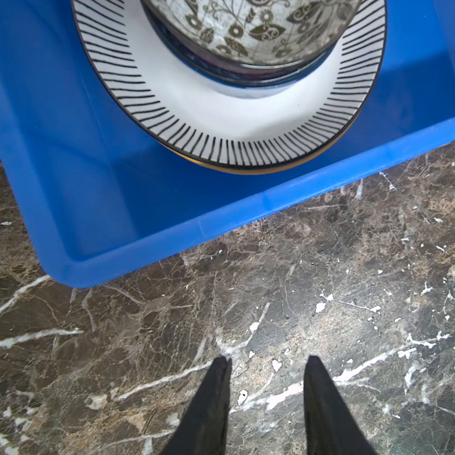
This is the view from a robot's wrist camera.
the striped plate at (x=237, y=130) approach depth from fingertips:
137 mm.
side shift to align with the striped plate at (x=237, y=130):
Left: 18 mm.
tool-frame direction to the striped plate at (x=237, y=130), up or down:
Up.
